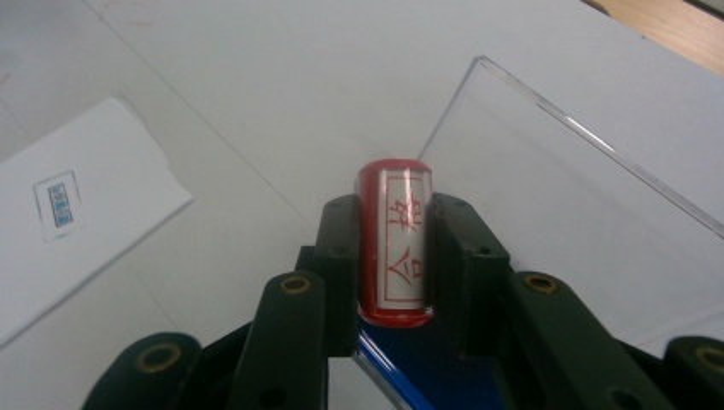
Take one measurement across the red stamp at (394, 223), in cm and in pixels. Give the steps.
Physical size ≈ 4.4 cm
Edge pixels: (394, 159), (394, 327)
Size in pixels = 327 − 159 = 168 px
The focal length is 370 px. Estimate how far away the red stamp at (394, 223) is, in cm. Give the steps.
Depth = focal length × physical size ÷ size in pixels = 370 × 4.4 ÷ 168 = 9.7 cm
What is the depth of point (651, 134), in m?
0.26
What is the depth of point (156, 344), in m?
0.06
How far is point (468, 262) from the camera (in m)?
0.07
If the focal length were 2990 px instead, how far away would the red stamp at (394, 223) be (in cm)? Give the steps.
Depth = focal length × physical size ÷ size in pixels = 2990 × 4.4 ÷ 168 = 78.3 cm
